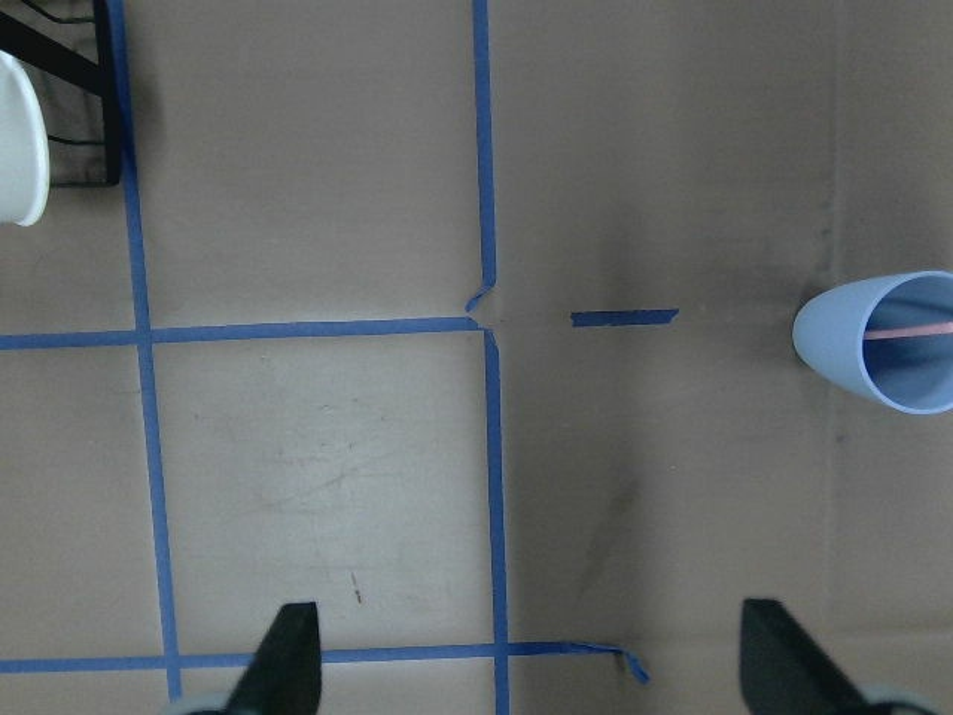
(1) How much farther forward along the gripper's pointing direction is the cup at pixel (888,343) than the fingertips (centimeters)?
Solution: 30.5 cm
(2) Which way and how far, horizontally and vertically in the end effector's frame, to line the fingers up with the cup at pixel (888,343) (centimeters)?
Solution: 26.1 cm to the right, 3.7 cm up
